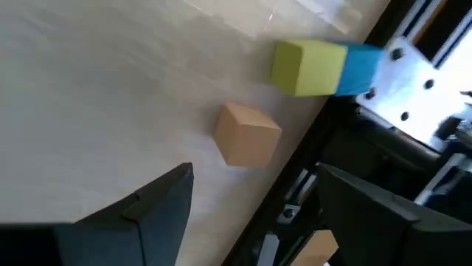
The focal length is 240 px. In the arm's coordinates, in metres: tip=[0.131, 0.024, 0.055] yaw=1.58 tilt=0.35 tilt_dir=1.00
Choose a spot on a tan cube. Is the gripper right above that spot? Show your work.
Tan cube: at (246, 136)
Spot straight below the gripper: (232, 129)
Error right in the image ≈ 0.008 m
Error up in the image ≈ -0.003 m
Image right, in the arm's axes = (cos(yaw), sin(yaw)) = (cos(1.58), sin(1.58)) = (-0.009, 1.000)
Image up, in the arm's axes = (-sin(yaw), cos(yaw)) = (-1.000, -0.009)
Move = error right × image right + error up × image up = 0.008 × (-0.009, 1.000) + (-0.003) × (-1.000, -0.009) = (0.003, 0.008) m
New position = tip + move = (0.131, 0.024) + (0.003, 0.008) = (0.134, 0.032) m
Length of the move = √(0.003² + 0.008²) = 0.009 m
Lined up (within 0.02 m)? 0.009 < 0.02, so yes
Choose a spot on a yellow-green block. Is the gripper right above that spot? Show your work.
Yellow-green block: at (308, 60)
Spot straight below the gripper: (232, 129)
Error right in the image ≈ 0.043 m
Error up in the image ≈ 0.039 m
Image right, in the arm's axes = (cos(yaw), sin(yaw)) = (cos(1.58), sin(1.58)) = (-0.009, 1.000)
Image up, in the arm's axes = (-sin(yaw), cos(yaw)) = (-1.000, -0.009)
Move = error right × image right + error up × image up = 0.043 × (-0.009, 1.000) + 0.039 × (-1.000, -0.009) = (-0.039, 0.043) m
New position = tip + move = (0.131, 0.024) + (-0.039, 0.043) = (0.092, 0.067) m
Length of the move = √((-0.039)² + 0.043²) = 0.058 m
Lined up (within 0.02 m)? 0.058 ≥ 0.02, so no
